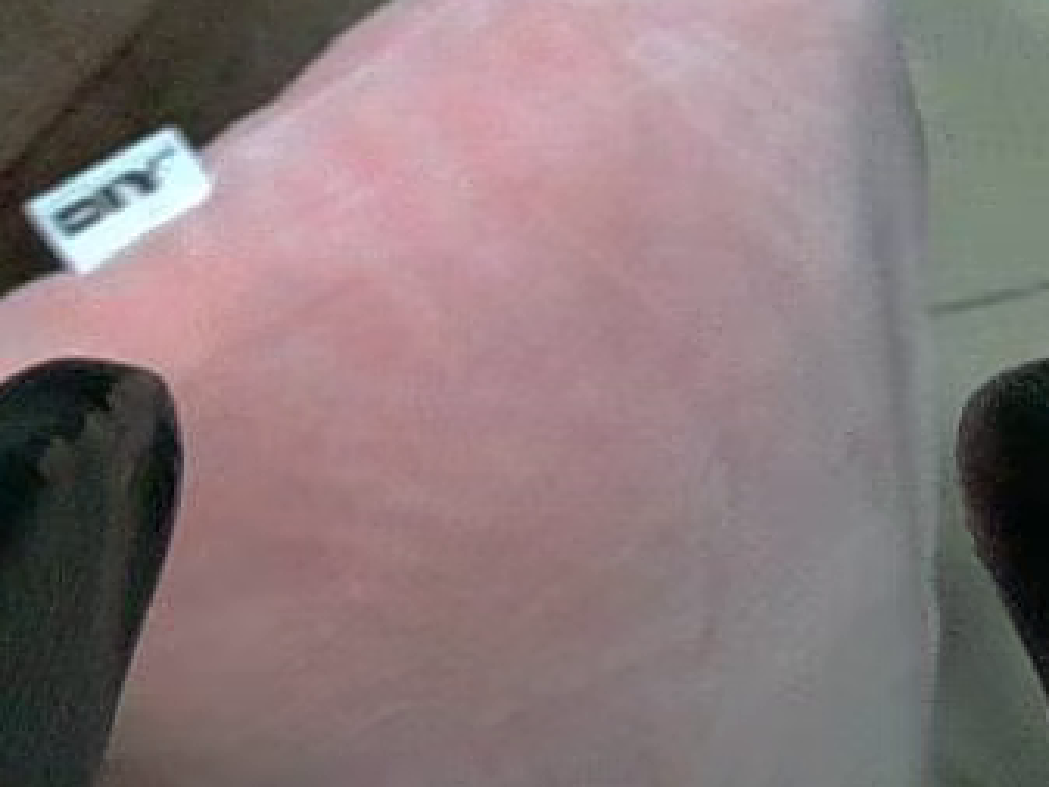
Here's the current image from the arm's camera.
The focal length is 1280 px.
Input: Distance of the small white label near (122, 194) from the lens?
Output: about 9.0 inches
